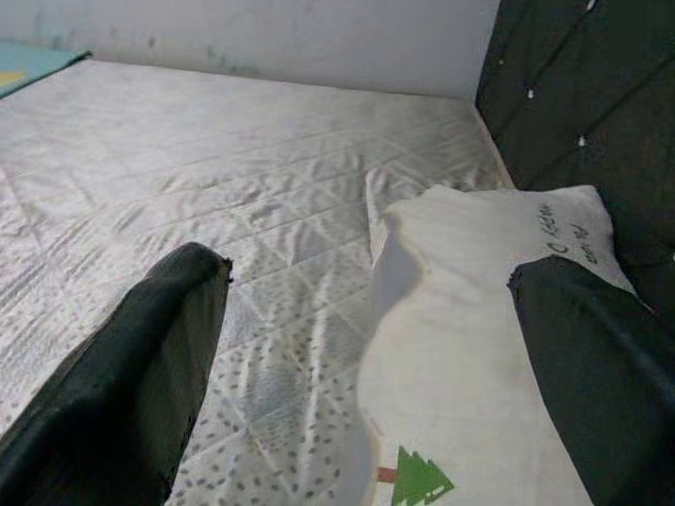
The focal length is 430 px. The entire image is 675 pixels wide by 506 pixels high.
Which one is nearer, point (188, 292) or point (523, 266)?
point (188, 292)

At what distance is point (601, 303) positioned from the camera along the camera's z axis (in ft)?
0.247

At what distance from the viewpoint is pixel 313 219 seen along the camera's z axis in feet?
2.599

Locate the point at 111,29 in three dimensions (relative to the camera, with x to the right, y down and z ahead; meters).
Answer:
(-0.715, -0.709, 1.362)

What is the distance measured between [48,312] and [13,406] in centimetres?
14.0

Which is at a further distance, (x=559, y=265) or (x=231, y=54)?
(x=231, y=54)

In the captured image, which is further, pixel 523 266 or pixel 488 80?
pixel 488 80

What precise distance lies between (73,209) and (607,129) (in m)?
0.870

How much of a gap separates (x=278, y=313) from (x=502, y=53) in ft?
2.996

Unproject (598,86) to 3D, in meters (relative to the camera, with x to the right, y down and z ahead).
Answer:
(0.395, -0.253, 0.656)

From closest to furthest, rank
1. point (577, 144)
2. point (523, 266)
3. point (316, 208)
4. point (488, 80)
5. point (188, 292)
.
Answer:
point (188, 292) < point (523, 266) < point (577, 144) < point (316, 208) < point (488, 80)

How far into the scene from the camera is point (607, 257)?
0.512 metres

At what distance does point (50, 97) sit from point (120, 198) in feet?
1.936

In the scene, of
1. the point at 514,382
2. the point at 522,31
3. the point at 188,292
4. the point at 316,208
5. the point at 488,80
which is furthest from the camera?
the point at 488,80

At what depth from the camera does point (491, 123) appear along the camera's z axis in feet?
3.677

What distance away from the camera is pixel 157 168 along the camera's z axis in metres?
0.886

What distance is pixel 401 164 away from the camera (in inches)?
38.41

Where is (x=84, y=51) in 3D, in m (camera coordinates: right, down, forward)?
(-0.831, -0.661, 1.411)

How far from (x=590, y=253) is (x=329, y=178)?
535mm

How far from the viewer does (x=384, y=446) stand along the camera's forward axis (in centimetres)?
36.0

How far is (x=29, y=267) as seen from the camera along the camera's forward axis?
2.098 ft

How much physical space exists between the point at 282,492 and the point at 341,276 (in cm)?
32.7

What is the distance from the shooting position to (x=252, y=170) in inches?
35.85
